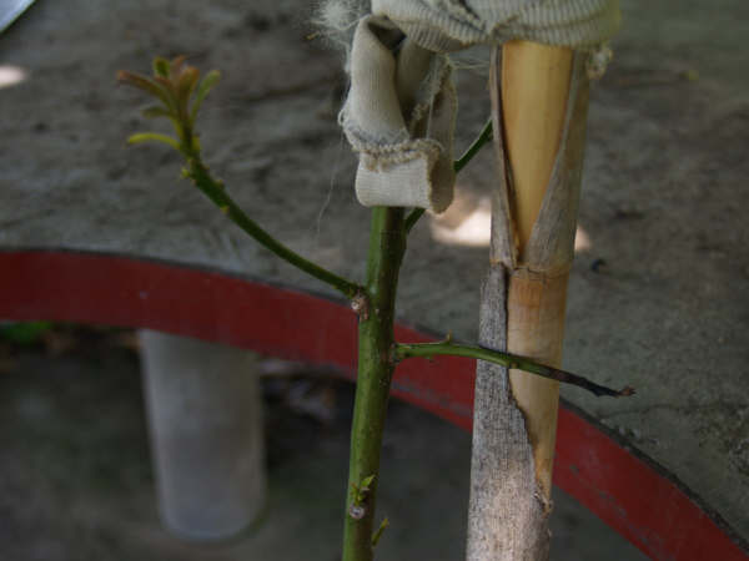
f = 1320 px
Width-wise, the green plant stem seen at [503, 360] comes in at 0.5 cm.
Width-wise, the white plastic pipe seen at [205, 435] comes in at 9.5 cm.
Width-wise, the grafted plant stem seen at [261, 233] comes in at 0.4 cm.
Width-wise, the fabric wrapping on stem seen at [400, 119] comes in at 3.9 cm.
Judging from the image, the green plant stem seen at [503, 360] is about 8.5 cm long.
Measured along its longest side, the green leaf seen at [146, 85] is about 1.8 cm.
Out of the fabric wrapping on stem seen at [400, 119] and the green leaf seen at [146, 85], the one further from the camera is the fabric wrapping on stem.
